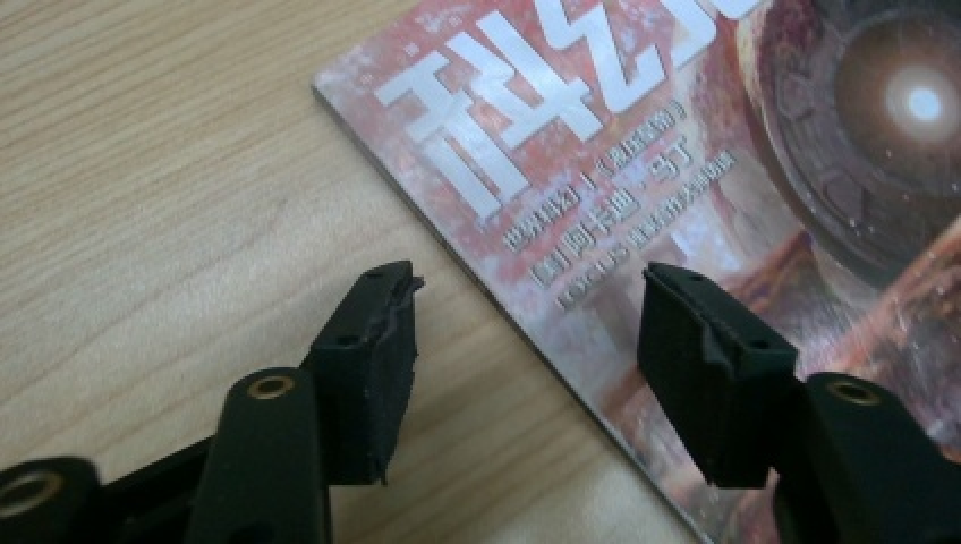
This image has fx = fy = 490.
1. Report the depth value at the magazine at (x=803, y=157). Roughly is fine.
about 13 cm
